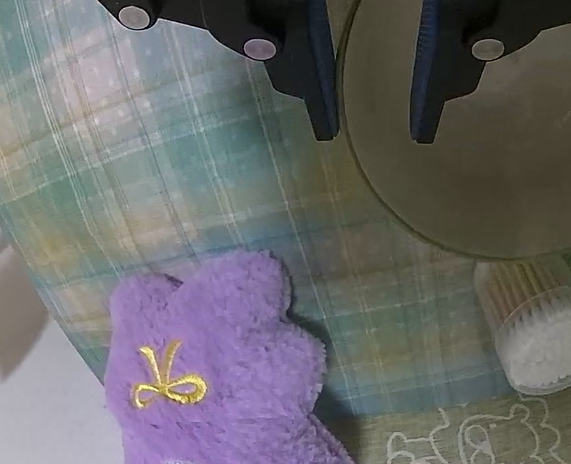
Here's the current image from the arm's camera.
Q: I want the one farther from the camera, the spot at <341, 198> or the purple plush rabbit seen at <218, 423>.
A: the spot at <341, 198>
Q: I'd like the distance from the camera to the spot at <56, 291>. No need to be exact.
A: 11 inches
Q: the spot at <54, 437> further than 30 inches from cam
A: no
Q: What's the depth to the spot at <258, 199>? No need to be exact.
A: 8 inches
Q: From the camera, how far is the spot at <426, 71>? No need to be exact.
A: 3 inches
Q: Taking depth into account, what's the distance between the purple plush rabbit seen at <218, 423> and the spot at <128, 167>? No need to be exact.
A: 5 inches
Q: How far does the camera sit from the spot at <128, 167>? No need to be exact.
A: 8 inches
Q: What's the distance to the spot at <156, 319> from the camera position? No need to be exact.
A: 8 inches
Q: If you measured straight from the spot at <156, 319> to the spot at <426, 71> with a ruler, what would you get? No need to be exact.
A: 7 inches
